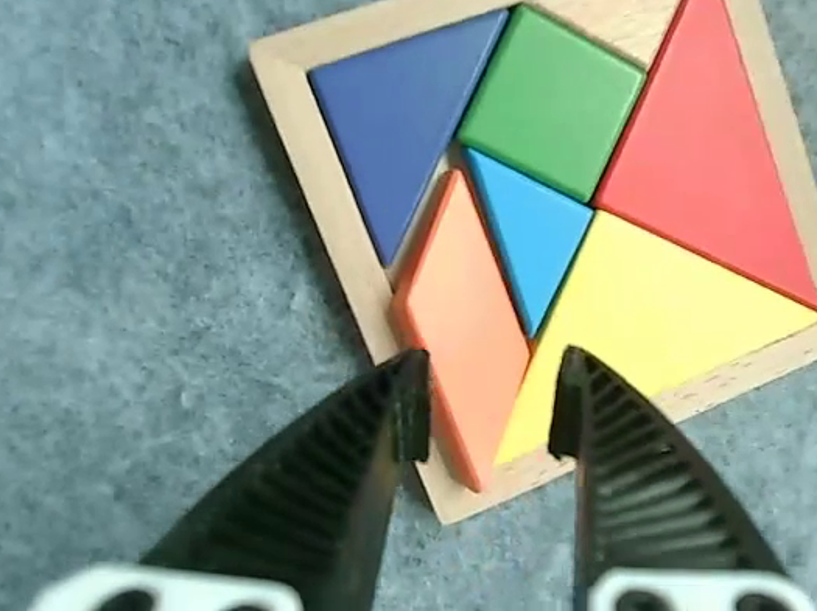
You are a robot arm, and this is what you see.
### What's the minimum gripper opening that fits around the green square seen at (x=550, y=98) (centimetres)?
Probably around 3.5 centimetres.

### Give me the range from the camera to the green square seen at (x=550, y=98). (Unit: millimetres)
The green square seen at (x=550, y=98) sits about 166 millimetres away.

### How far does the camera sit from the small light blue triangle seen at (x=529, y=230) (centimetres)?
Maybe 16.6 centimetres.

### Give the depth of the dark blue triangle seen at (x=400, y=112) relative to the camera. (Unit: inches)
About 6.3 inches.

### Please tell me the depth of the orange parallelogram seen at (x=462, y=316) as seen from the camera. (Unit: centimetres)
About 16.6 centimetres.

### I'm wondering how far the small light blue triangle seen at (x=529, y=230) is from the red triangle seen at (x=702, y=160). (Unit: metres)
Just about 0.048 metres.

